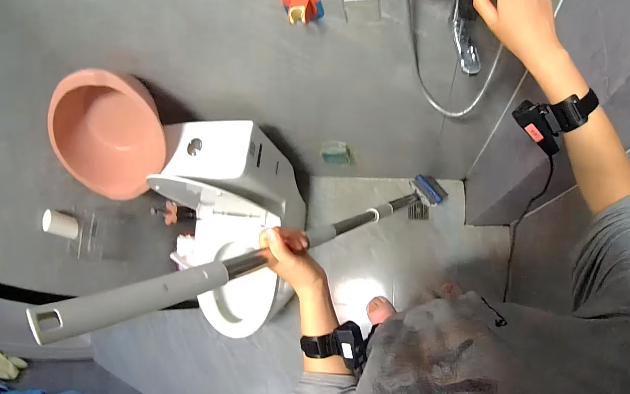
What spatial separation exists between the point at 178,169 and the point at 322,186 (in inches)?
29.65

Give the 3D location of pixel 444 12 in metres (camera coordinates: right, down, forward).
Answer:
(0.220, -0.330, 0.446)

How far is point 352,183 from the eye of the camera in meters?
1.408

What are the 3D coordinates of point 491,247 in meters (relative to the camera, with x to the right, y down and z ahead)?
(0.712, 0.227, 1.118)

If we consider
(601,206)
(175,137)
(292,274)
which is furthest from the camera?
(175,137)

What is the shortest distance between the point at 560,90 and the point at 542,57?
39mm

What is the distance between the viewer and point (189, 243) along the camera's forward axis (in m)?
1.135

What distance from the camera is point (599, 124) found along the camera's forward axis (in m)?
0.209

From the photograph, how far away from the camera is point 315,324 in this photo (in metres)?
0.401

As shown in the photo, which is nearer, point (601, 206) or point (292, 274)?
point (601, 206)

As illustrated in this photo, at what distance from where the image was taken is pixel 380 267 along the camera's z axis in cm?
125.5

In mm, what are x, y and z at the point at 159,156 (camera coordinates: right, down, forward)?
(-446, -100, 798)

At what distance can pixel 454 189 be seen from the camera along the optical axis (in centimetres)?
128.4

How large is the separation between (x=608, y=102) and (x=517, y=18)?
0.224 meters

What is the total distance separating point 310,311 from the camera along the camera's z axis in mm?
402

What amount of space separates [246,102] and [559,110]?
2.668 ft

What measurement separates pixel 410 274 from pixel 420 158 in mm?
480

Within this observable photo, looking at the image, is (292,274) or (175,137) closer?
(292,274)

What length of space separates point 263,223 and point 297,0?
2.496 ft

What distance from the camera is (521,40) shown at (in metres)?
0.235

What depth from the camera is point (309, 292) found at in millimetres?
398

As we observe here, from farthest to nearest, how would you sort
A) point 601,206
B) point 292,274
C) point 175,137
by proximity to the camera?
point 175,137 > point 292,274 > point 601,206
